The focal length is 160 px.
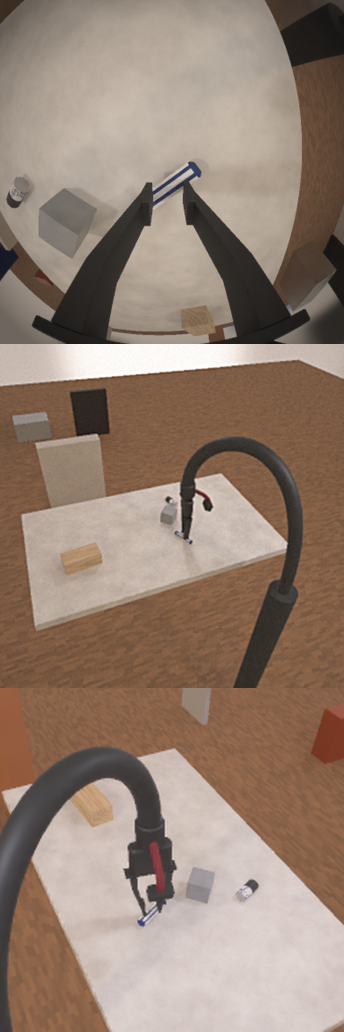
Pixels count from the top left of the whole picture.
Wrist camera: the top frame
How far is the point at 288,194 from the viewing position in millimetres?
164

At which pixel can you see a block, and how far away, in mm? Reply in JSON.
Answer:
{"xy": [65, 221], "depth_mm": 124}

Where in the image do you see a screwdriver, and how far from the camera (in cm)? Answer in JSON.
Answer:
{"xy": [175, 183], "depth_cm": 13.7}

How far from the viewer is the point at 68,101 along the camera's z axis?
127 millimetres

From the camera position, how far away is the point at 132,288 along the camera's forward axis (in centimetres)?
22.7

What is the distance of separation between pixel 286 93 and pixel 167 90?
12.6 centimetres

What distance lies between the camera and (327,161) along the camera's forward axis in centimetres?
103.0

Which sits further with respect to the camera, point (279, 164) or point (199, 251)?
point (199, 251)

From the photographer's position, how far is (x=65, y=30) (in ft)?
0.318

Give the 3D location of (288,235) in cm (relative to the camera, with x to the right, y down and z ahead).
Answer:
(18.3, 10.0, 18.9)

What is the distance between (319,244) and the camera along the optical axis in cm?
143.8

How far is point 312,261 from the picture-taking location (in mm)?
1140

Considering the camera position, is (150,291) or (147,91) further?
(150,291)

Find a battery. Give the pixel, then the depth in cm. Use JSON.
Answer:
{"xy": [17, 192], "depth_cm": 13.4}

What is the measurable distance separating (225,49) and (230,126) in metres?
0.076

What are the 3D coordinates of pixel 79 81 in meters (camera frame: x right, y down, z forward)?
(-0.091, -0.089, 0.121)

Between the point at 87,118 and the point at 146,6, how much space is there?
131mm

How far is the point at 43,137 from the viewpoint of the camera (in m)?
0.138

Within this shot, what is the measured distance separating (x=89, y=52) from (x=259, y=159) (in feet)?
0.668

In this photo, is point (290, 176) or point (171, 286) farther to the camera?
point (171, 286)
